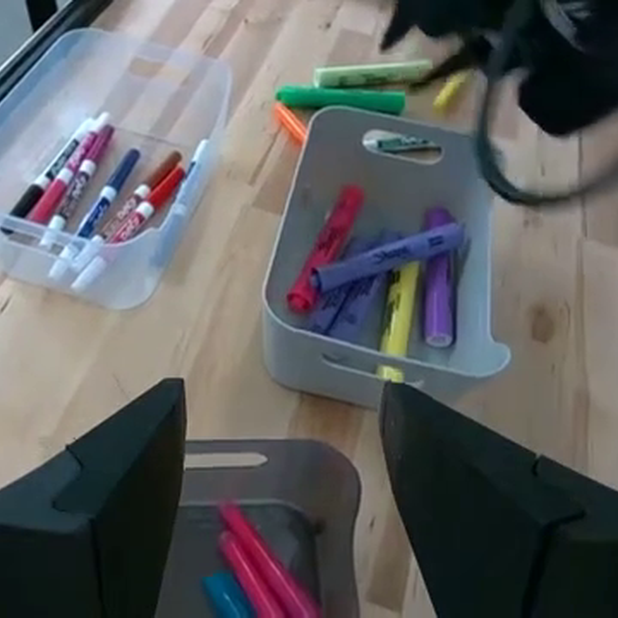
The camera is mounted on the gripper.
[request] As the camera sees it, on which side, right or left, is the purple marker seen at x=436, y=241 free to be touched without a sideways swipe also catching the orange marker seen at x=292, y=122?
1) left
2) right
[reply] 2
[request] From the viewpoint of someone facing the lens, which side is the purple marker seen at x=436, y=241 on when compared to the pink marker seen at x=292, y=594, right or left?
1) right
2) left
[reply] 2
